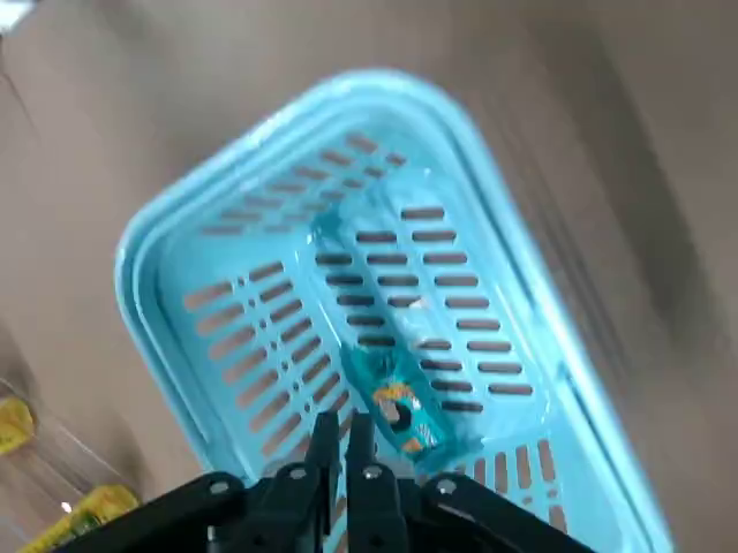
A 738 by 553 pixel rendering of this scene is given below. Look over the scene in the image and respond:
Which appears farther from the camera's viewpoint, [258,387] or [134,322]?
[258,387]

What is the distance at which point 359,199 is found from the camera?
383 mm

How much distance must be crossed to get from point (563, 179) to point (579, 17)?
4.62 inches

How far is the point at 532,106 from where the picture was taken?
0.349 metres

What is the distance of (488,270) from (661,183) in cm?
14.2

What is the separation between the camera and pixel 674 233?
33.8 centimetres

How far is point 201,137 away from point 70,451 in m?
0.456

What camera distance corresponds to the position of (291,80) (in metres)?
0.400

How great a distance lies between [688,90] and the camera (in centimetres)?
31.8

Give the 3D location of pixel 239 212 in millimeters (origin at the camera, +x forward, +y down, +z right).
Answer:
(305, -45, -90)

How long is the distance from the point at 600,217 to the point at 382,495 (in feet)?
1.060

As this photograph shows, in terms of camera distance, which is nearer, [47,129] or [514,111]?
[514,111]

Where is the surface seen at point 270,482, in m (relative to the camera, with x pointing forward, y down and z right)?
(0.107, 0.049, -0.024)

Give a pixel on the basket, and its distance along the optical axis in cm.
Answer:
(162,264), 28.6 cm

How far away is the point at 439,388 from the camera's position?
403 millimetres

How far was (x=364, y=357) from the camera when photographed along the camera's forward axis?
1.357ft

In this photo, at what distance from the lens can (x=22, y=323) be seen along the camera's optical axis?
56.2cm

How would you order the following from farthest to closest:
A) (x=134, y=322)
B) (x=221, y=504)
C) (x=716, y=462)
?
(x=716, y=462)
(x=134, y=322)
(x=221, y=504)
